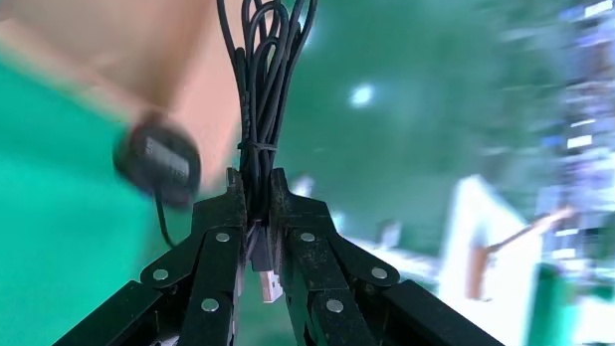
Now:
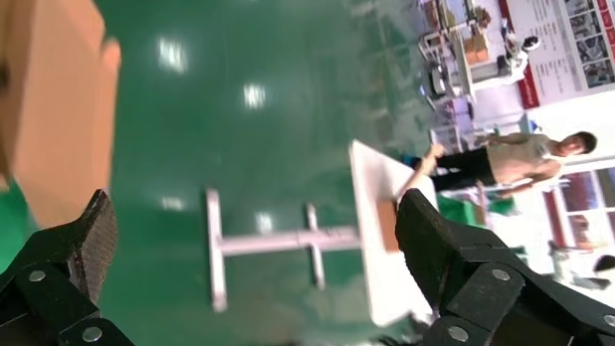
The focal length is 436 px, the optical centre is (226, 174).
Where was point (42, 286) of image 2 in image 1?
on the gripper
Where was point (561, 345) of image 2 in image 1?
on the gripper
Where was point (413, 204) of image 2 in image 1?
on the gripper
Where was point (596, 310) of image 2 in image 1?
on the gripper
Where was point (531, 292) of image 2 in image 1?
on the gripper
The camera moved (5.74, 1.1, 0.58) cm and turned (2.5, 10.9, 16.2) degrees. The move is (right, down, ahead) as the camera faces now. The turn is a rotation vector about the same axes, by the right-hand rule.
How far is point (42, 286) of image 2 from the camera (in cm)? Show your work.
Same point in image 1: it moves with the camera, so can't triangulate
Depth ≈ 9.5 cm
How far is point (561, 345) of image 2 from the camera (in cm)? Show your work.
Same point in image 1: it moves with the camera, so can't triangulate
Depth ≈ 8.8 cm
